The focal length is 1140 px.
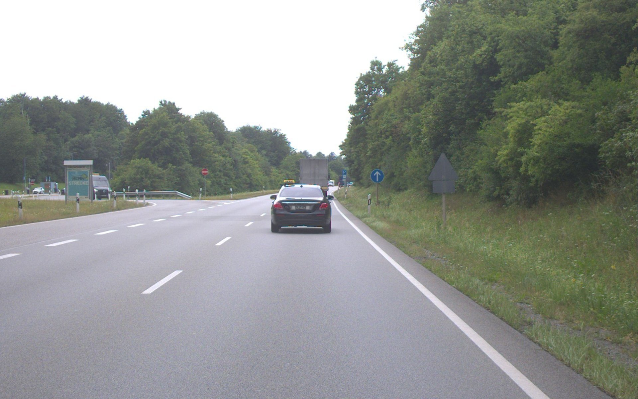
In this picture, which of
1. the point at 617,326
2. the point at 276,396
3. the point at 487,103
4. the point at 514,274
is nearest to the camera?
the point at 276,396

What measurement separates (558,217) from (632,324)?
17706mm

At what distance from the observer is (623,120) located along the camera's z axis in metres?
26.7

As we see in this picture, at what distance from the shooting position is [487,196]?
46819 mm

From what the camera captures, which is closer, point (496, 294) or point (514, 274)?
point (496, 294)

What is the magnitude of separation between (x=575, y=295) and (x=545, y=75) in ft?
85.4

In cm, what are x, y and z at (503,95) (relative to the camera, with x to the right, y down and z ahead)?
(731, -388, 4459)

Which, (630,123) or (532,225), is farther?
(532,225)

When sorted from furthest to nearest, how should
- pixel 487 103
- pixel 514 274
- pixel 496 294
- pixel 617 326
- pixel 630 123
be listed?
pixel 487 103
pixel 630 123
pixel 514 274
pixel 496 294
pixel 617 326

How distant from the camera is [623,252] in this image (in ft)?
67.5

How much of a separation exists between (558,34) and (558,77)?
4.96 metres

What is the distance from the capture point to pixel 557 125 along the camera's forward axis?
99.5 ft

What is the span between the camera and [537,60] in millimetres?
39422

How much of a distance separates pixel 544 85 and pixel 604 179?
7.14 m

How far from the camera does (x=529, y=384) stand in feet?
28.4

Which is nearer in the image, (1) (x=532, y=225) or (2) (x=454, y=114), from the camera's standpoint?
(1) (x=532, y=225)

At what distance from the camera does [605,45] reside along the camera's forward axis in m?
31.4

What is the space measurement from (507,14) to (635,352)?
125ft

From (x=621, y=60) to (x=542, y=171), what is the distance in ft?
15.9

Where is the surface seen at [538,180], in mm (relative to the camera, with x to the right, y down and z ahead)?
(6499, -451, 33369)

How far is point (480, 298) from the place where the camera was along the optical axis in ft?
49.6

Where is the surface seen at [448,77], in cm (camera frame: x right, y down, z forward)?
(553, -492, 4786)

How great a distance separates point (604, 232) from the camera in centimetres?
2265
